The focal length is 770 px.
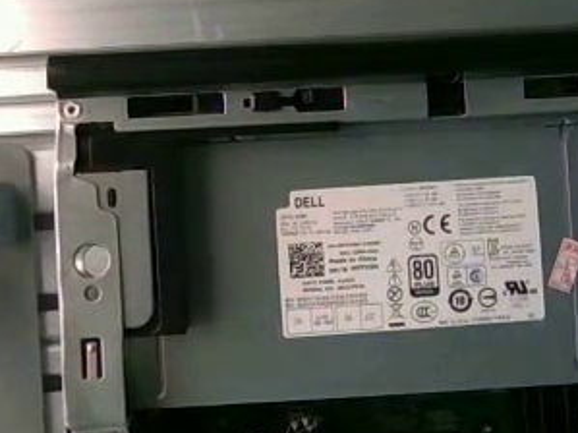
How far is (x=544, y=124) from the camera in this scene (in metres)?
0.23

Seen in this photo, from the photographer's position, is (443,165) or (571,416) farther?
(571,416)

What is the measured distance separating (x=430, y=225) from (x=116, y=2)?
219mm

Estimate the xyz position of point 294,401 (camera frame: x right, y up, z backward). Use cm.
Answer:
(0.1, -5.3, -22.4)

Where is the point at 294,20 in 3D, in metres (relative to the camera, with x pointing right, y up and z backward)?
(0.003, 0.098, -0.378)

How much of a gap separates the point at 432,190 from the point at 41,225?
0.22m

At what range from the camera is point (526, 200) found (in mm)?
229

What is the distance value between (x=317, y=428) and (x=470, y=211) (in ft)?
0.53

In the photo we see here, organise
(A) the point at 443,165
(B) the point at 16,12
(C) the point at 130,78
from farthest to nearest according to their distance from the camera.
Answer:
(B) the point at 16,12 → (A) the point at 443,165 → (C) the point at 130,78

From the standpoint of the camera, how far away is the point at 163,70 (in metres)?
0.21

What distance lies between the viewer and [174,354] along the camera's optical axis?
0.722 feet

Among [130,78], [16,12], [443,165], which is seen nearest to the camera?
[130,78]

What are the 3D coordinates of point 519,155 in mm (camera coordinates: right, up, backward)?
(67, 18, -228)

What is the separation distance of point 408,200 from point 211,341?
0.07m

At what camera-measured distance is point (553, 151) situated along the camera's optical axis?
0.23 m

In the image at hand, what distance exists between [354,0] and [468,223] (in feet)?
0.62

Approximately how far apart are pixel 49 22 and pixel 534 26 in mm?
243

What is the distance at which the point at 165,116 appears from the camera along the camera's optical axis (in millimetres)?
209

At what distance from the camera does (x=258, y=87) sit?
0.21m

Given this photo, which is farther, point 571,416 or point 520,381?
point 571,416

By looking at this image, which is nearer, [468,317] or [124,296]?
[124,296]

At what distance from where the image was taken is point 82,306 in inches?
8.07

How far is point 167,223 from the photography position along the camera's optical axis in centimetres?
21.1
